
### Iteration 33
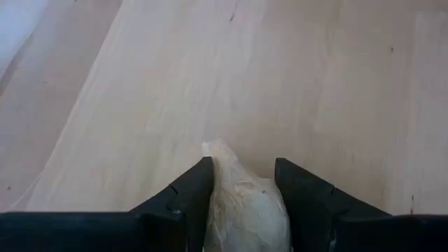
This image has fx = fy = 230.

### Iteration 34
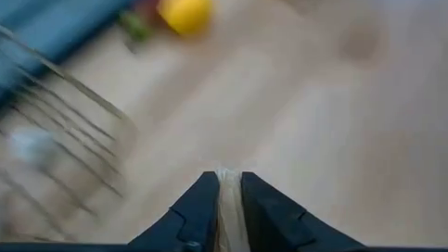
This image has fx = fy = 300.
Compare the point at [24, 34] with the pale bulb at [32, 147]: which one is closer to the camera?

The pale bulb at [32, 147] is in front.

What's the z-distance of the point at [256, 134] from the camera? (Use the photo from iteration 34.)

Roughly 0.327 metres.

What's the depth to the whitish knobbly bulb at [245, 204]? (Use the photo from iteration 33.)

Estimated at 0.087 metres.

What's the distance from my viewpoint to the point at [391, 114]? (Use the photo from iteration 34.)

The depth is 0.358 metres.

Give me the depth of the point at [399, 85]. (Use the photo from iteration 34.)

0.380 metres from the camera.

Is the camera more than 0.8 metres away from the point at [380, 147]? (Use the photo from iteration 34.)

No.

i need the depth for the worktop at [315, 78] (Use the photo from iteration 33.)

That's 0.137 metres.

